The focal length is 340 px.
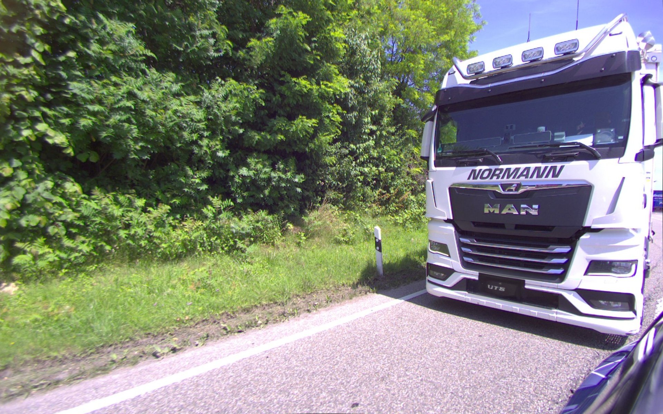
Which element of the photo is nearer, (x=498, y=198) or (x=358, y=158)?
(x=498, y=198)

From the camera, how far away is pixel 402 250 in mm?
9351

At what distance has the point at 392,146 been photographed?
12776mm

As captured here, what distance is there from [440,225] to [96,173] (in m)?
7.76

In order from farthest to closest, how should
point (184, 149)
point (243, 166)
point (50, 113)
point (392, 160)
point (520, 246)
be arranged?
1. point (392, 160)
2. point (243, 166)
3. point (184, 149)
4. point (50, 113)
5. point (520, 246)

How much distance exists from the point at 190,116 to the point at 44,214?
2.87 m

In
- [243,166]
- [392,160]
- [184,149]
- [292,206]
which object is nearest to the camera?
[184,149]

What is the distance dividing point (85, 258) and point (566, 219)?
699 centimetres

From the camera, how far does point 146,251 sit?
637cm

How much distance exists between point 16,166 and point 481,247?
6.78m

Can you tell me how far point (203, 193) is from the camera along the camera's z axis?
7716mm

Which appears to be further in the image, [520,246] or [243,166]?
[243,166]

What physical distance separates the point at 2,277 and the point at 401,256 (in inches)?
282

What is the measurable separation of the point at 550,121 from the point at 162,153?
24.7 feet

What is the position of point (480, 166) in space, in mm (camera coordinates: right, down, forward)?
(2057, -470, 4608)

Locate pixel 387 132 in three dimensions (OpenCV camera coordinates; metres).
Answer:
(2.28, -2.56, 12.88)

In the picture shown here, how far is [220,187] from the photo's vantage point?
326 inches

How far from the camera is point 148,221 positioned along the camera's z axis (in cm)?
604

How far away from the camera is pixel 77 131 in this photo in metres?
5.61

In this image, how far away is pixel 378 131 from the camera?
1260 cm

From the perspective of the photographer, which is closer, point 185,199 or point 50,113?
point 50,113

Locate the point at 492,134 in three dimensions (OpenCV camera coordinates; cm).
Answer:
(269, -108, 558)

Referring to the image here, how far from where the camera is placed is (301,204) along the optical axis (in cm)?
1013
